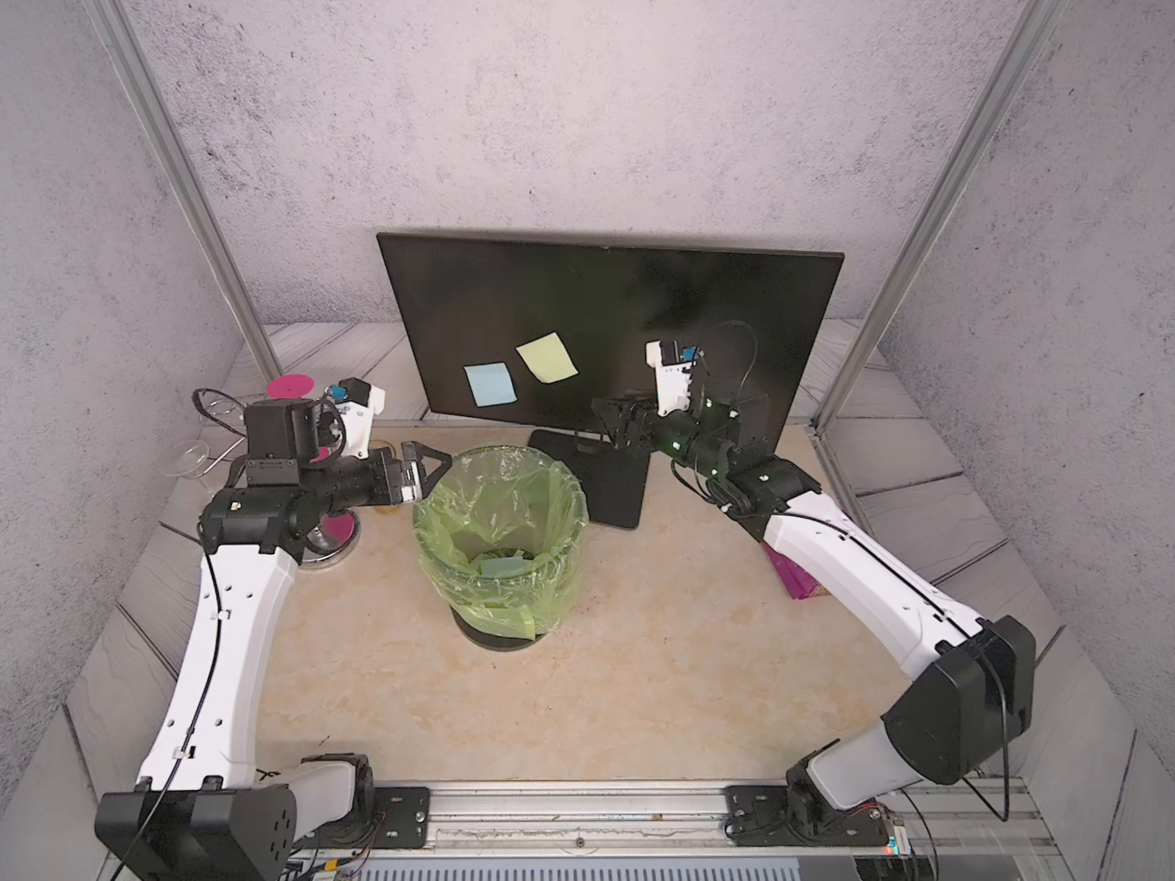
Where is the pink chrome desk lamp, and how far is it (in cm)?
(340, 531), 105.5 cm
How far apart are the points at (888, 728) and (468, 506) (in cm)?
56.2
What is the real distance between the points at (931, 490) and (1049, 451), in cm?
22.1
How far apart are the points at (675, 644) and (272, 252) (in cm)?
95.7
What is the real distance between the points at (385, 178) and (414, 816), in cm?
93.8
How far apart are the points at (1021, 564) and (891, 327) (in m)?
0.480
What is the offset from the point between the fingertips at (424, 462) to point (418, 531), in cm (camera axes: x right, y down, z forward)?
-1.4, 9.2, 2.6
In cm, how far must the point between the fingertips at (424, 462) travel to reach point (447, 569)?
13.9
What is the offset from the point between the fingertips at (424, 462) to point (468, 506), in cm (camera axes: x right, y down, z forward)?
4.3, 6.7, 12.4
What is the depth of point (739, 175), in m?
0.877
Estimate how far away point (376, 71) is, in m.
0.772
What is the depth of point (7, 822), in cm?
57.7
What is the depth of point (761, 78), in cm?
77.9
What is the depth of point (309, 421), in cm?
55.3
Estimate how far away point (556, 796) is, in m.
0.774
